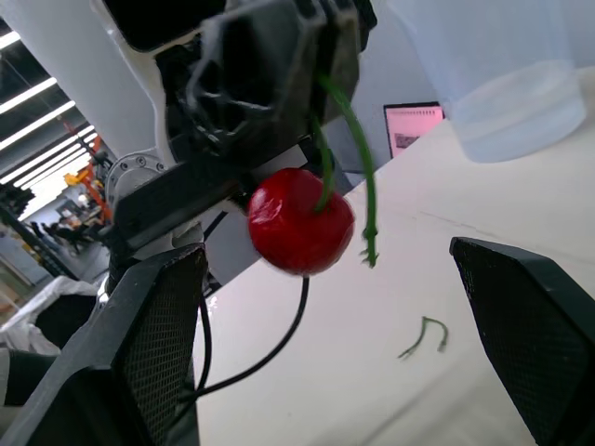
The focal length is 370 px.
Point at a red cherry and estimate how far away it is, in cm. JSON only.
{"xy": [302, 241], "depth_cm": 8.4}
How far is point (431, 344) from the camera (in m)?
0.324
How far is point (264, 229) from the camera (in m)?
0.085
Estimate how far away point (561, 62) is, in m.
0.439
